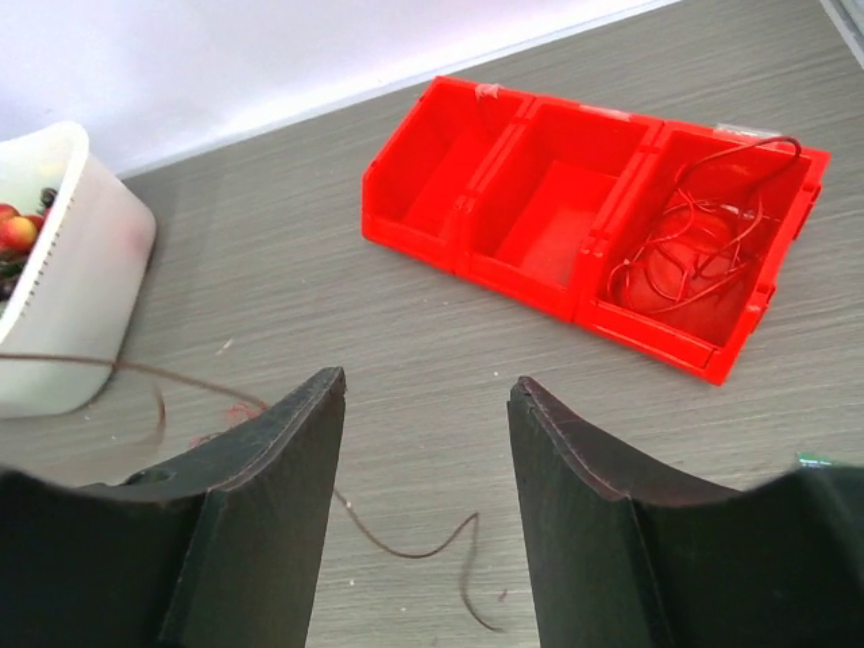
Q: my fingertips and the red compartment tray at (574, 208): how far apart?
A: Approximately 41.0 centimeters
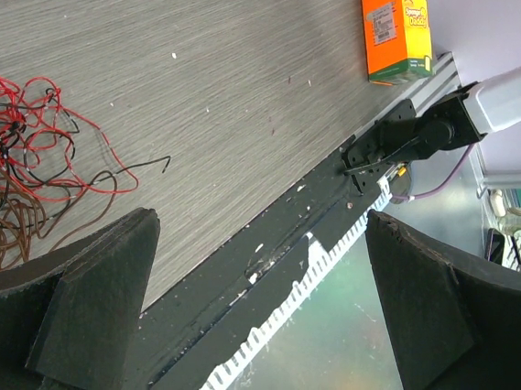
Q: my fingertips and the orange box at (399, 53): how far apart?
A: Approximately 44.0 centimeters
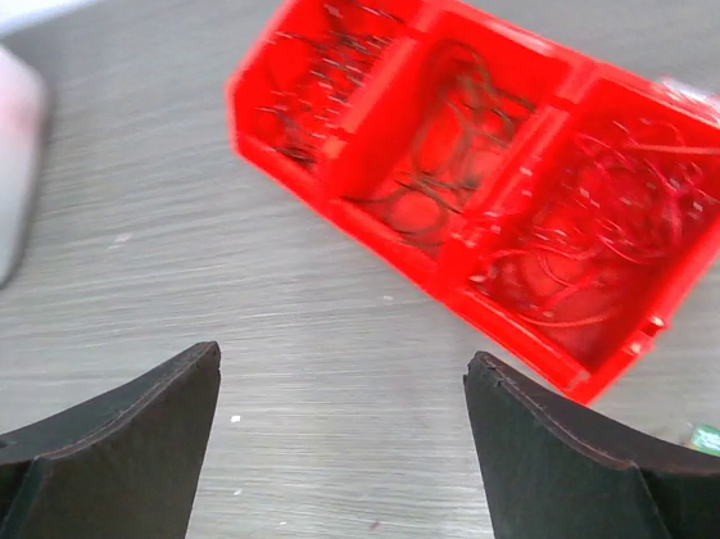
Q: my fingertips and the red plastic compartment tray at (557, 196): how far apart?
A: Approximately 28.2 centimeters
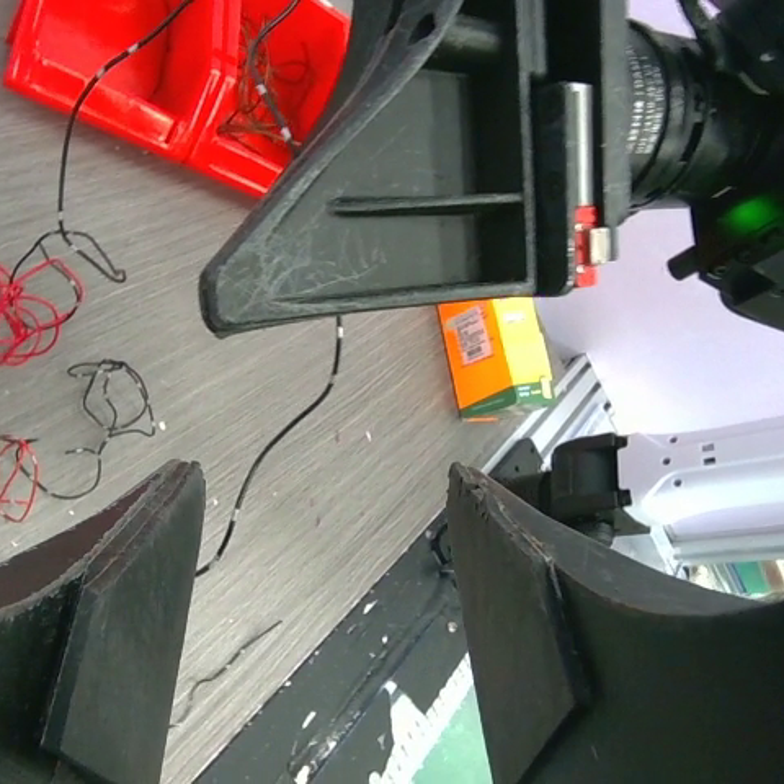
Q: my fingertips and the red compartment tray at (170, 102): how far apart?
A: Approximately 41.5 centimeters
